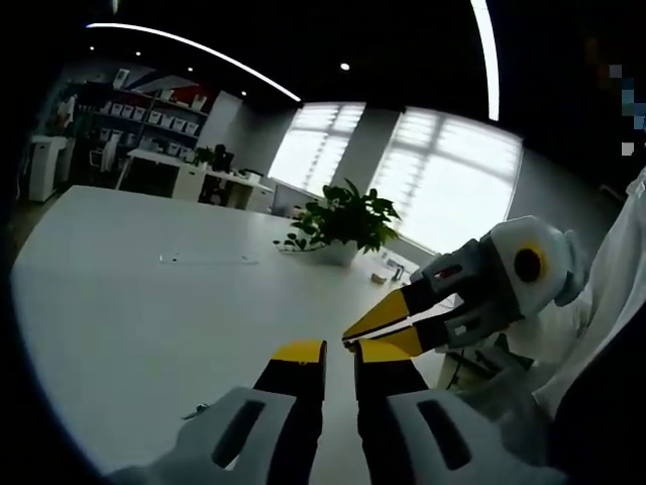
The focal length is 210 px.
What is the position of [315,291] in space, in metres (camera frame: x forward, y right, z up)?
(0.593, -0.061, -0.125)

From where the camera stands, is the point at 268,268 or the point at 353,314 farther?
the point at 268,268

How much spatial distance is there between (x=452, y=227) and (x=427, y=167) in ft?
2.716

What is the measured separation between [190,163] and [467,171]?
402.3 cm

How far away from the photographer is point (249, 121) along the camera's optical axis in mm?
4666

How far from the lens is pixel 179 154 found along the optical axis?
3.510 metres

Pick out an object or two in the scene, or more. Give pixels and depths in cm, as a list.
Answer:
- potted plant (344, 216): 87.7 cm

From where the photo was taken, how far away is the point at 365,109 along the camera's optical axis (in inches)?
113.19

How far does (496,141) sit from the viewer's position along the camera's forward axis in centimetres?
186.3

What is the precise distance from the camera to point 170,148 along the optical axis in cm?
327.6

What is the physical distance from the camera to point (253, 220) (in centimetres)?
102.2

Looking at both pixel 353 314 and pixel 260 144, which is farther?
pixel 260 144

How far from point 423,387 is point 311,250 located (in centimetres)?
88.5

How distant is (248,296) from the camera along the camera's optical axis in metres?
0.427

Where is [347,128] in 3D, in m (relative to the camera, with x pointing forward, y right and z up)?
(3.162, 0.174, 1.955)

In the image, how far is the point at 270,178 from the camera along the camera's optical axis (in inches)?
161.94

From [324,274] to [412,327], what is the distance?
63.7 cm

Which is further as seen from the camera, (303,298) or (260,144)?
(260,144)
